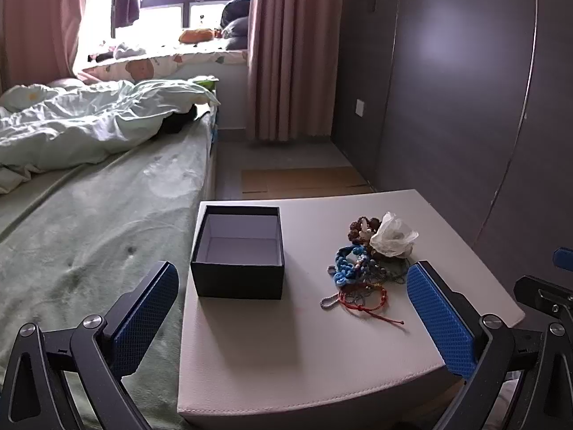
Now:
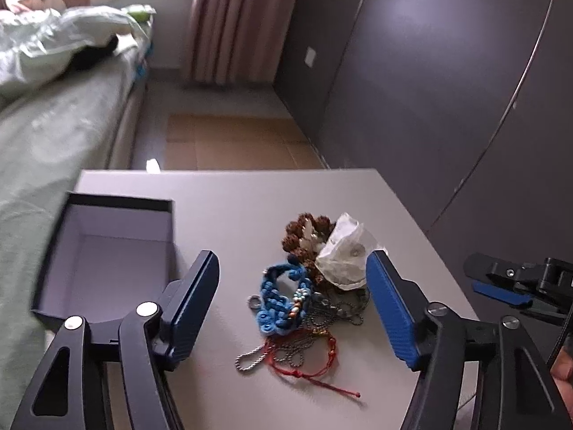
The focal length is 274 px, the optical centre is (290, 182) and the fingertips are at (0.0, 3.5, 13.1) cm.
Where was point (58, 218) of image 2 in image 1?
[201, 220]
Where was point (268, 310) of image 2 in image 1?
[341, 271]
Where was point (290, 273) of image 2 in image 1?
[354, 250]
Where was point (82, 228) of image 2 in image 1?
[211, 232]
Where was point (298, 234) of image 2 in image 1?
[358, 229]
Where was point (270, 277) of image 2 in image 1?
[341, 254]
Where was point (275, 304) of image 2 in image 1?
[345, 267]
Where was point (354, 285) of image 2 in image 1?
[395, 253]
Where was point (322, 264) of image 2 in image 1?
[374, 243]
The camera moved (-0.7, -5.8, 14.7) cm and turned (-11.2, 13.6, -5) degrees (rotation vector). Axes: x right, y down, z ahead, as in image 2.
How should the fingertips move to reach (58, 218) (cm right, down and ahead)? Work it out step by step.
Same point in image 1: (201, 220)
Lens distortion: too large to triangulate
Depth ≈ 15.7 cm
Right of the camera ≈ -18.4 cm
Down from the camera ≈ 2.8 cm
From the fingertips = (right, down, depth) - fingertips = (-18.4, 2.8, 15.7) - (0.0, 3.5, 13.1) = (-18.4, -0.7, 2.6) cm
If I closed now, would that point be between the fingertips? no
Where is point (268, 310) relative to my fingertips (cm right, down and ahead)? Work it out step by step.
Same point in image 1: (341, 271)
Lens distortion: small
With the camera's turn undone = (341, 271) rotated by (11.2, -13.6, 5) degrees = (269, 215)
Disparity in y = 215 - 310 = -95 px
Pixels from centre = 215 - 182 = 33 px
Depth = (focal length · move down - pixels from centre · move ahead) / disparity = (274 · (-5.8) - 33 · 14.7) / (-95) = (-1589.2 - 485.1) / (-95) = -2074.3 / (-95) = 21.8 cm
Right of the camera ≈ -1.9 cm
Down from the camera ≈ 10.9 cm
From the fingertips = (right, down, depth) - fingertips = (-1.9, 10.9, 21.8) - (0.0, 3.5, 13.1) = (-1.9, 7.4, 8.7) cm
If I closed now, would that point be between the fingertips? no
